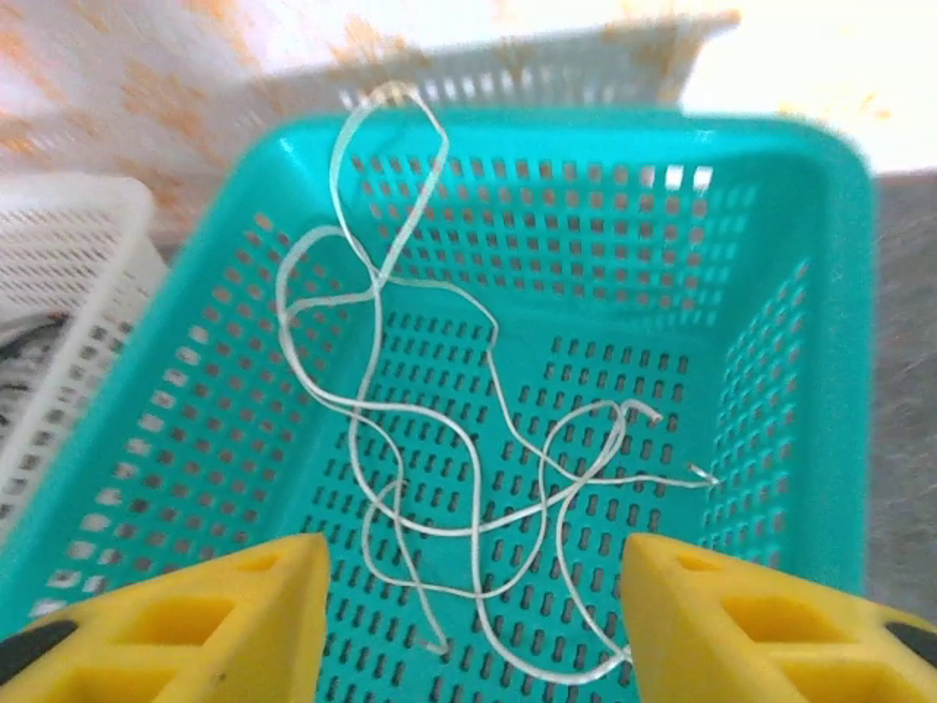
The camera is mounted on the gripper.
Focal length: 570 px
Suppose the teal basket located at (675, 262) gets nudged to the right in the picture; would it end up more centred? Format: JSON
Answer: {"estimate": "no"}
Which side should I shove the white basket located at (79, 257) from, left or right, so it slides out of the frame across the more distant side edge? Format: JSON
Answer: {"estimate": "left"}
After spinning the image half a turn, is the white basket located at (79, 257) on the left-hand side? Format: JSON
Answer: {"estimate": "no"}
